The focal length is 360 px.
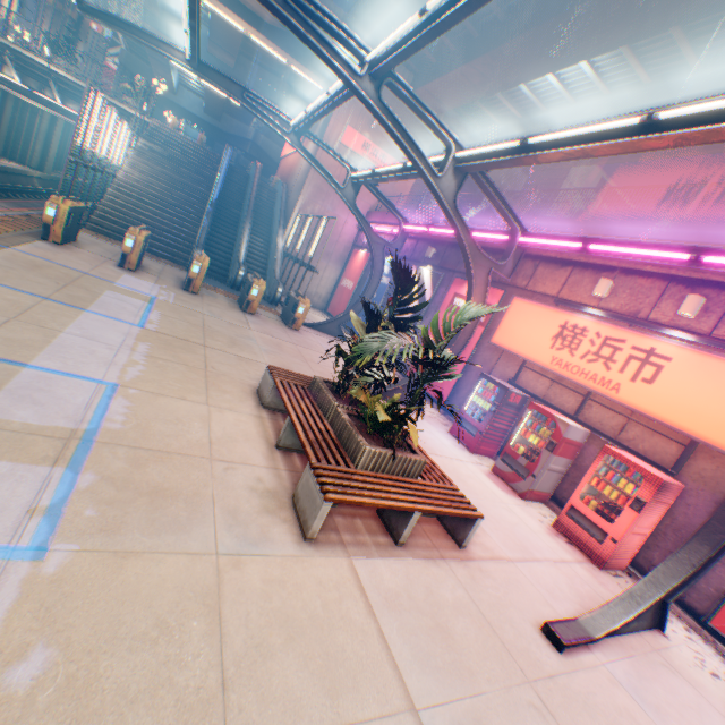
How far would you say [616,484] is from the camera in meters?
7.04

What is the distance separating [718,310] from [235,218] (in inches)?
862

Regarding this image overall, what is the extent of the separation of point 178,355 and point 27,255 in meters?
5.34

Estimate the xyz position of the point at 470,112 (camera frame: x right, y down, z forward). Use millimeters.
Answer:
(6920, -15978, 23188)

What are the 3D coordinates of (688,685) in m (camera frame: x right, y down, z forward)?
(4.24, 4.21, 4.71)

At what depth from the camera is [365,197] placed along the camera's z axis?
23062 mm

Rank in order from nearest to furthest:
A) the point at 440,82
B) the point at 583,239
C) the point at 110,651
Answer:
1. the point at 110,651
2. the point at 583,239
3. the point at 440,82

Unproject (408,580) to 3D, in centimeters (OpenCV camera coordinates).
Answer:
(54, 254, 423)

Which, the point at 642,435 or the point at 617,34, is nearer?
the point at 642,435

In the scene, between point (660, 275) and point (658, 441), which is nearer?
point (658, 441)

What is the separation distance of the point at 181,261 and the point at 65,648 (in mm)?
17292

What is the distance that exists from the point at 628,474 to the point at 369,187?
44.8 ft

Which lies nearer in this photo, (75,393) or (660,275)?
(75,393)

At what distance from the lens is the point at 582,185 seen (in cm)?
3756

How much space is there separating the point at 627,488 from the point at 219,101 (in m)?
49.4

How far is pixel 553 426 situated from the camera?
8.41 m

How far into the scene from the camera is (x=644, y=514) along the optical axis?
6602mm

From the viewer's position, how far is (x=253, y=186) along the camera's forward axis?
22.2 metres

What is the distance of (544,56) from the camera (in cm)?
1434

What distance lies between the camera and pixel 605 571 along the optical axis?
677 cm

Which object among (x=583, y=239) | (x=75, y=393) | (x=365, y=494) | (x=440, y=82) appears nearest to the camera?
(x=365, y=494)

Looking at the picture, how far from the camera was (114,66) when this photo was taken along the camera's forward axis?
51.9m

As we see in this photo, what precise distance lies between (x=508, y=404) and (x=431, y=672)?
7.44 metres
